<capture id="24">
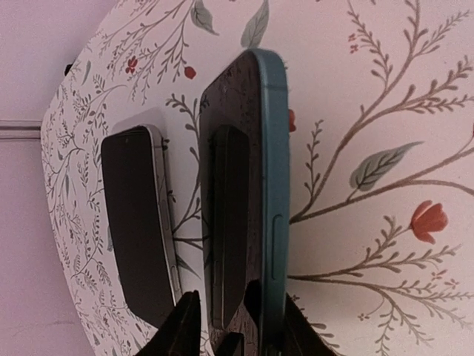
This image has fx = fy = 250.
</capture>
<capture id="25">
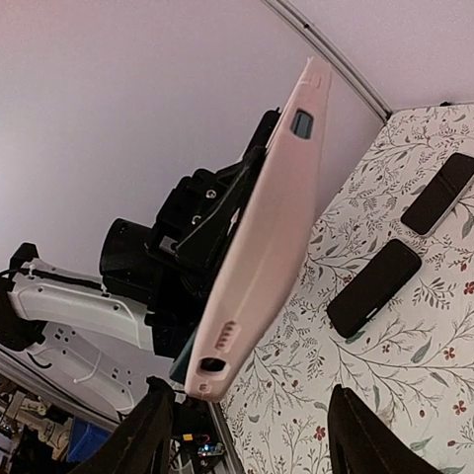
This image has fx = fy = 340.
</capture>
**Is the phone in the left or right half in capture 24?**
left

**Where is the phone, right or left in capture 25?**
right

